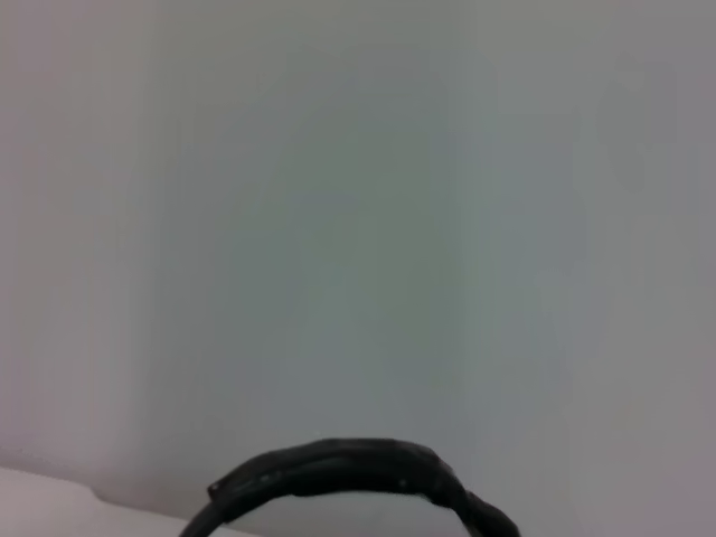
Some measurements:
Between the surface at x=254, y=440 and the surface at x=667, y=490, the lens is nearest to the surface at x=667, y=490.
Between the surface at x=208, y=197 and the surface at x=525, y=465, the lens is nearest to the surface at x=525, y=465.
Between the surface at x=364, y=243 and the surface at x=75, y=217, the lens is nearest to the surface at x=364, y=243.
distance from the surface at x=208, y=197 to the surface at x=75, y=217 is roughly 11.8cm
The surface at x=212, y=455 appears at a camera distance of 51.7cm.
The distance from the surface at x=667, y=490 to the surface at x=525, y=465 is 8.0cm.
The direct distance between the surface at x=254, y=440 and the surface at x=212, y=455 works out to 4.1cm.
